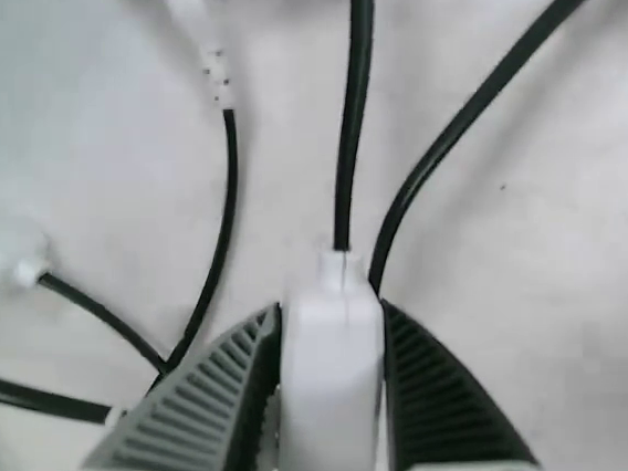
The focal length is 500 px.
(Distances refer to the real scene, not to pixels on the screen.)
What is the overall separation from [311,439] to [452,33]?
0.338 feet

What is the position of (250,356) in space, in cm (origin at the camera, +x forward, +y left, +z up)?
(11.0, 1.4, -2.6)

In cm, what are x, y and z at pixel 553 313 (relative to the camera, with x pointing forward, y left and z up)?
(15.1, -7.1, -2.3)

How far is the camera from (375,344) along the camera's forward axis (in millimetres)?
110

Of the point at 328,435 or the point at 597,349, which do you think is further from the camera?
the point at 597,349

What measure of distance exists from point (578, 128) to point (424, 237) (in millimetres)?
49

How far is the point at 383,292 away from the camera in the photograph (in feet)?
0.502

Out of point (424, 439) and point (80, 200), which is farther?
point (80, 200)

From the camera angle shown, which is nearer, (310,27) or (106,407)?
(310,27)

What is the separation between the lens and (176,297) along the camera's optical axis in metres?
0.161

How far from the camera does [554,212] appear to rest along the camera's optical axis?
14.0 centimetres

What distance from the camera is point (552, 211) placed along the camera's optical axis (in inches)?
5.52

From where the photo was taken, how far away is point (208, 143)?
141 millimetres

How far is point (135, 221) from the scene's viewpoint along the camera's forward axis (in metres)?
0.152

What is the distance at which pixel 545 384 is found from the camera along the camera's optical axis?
160 mm

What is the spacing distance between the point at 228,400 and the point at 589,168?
4.34 inches

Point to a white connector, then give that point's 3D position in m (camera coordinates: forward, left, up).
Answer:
(331,388), at (0.108, -0.004, -0.033)

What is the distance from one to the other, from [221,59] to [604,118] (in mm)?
101
